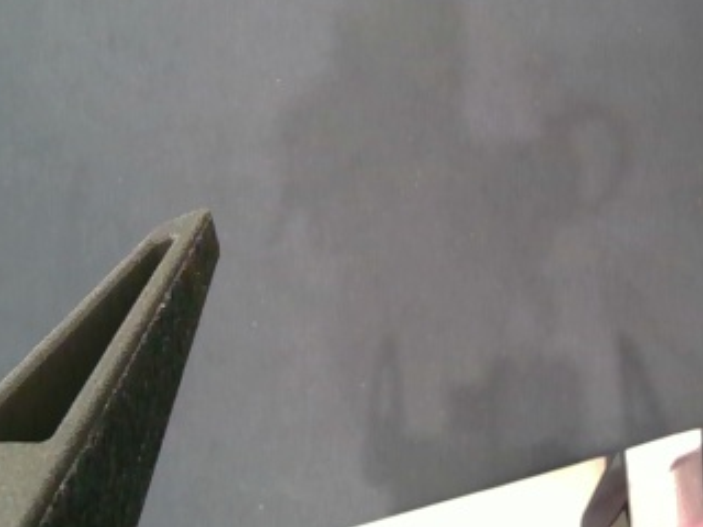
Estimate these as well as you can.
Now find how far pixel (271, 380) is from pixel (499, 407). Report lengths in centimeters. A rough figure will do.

11 centimetres or so.

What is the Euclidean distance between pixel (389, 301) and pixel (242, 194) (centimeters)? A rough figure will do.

Just about 9 centimetres.

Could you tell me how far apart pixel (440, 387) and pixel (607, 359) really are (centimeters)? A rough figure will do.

Around 8 centimetres.

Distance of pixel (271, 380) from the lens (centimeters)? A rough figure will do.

That's 34 centimetres.

